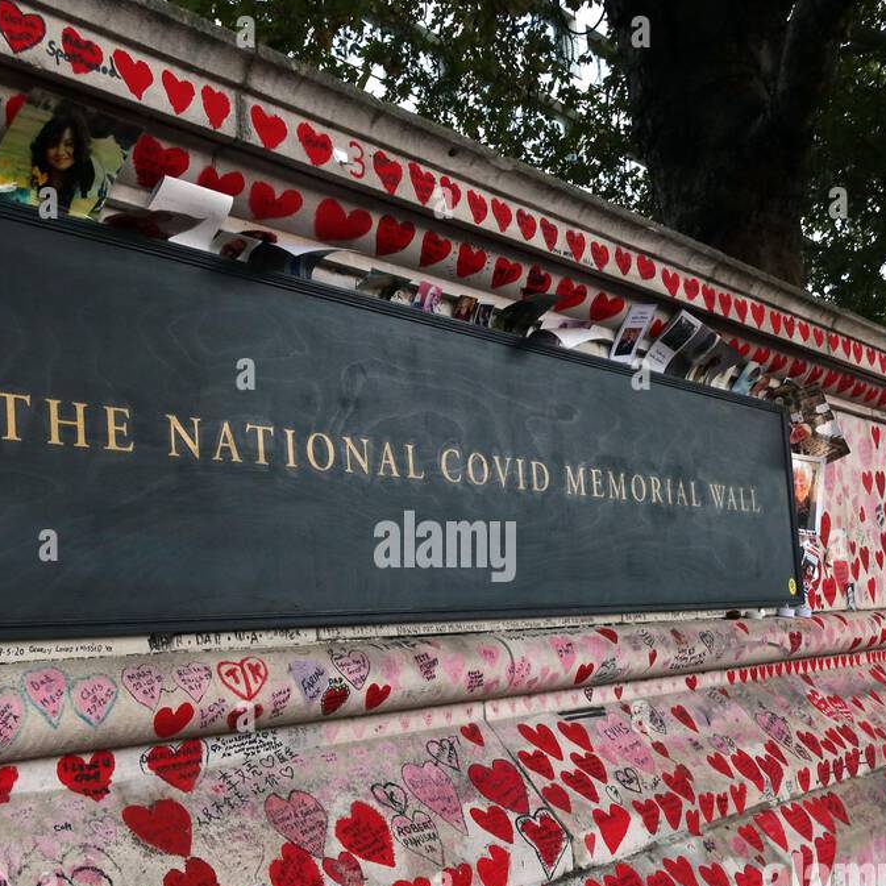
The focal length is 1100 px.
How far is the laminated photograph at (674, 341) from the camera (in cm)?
251.0
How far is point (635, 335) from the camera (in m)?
2.40
